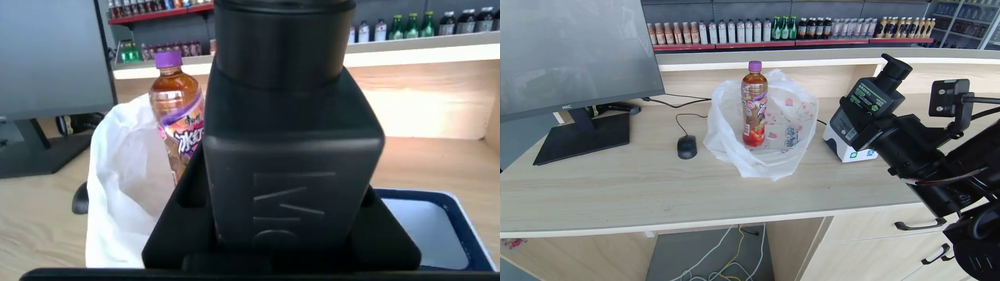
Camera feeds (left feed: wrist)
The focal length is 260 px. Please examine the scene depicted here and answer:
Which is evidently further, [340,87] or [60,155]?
[60,155]

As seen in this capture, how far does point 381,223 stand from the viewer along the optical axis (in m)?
0.075

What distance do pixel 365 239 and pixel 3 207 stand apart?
60.1 cm

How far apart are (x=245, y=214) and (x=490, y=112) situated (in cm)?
54.4

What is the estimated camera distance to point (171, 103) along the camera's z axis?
0.289m

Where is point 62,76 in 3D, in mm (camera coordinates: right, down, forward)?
(-388, -132, 527)

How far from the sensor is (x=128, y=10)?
1.711 meters

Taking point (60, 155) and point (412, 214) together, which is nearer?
point (412, 214)

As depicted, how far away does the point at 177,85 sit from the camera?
0.292m

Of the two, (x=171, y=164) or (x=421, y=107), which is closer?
(x=171, y=164)

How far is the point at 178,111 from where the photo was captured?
0.952 ft

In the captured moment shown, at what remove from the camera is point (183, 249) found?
0.068m

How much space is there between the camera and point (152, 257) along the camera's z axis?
0.066 meters

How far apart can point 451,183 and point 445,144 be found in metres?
0.125

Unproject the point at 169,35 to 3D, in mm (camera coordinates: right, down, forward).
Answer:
(-609, -792, 1937)

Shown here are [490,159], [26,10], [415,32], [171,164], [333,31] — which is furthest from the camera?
[415,32]

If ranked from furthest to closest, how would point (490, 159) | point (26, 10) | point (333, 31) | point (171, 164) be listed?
point (26, 10) > point (490, 159) > point (171, 164) > point (333, 31)

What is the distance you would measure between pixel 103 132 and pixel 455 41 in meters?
0.493

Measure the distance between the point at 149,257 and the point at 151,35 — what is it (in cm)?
220.4

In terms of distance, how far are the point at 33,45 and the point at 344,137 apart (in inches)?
26.92

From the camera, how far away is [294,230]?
0.218ft

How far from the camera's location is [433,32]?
1.442 meters

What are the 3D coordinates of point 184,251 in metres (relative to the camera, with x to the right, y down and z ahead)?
(-0.017, 0.029, 0.067)
